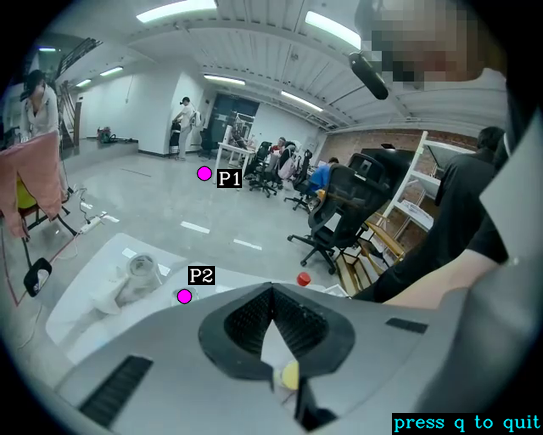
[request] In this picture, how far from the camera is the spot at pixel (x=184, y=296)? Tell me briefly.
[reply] The camera sees the spot at pixel (x=184, y=296) at a depth of 0.33 m.
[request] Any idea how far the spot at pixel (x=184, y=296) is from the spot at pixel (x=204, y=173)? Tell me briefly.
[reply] Between the spot at pixel (x=184, y=296) and the spot at pixel (x=204, y=173), the distance is 2.91 m.
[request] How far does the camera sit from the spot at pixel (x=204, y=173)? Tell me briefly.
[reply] From the lens, the spot at pixel (x=204, y=173) is about 2.63 m away.
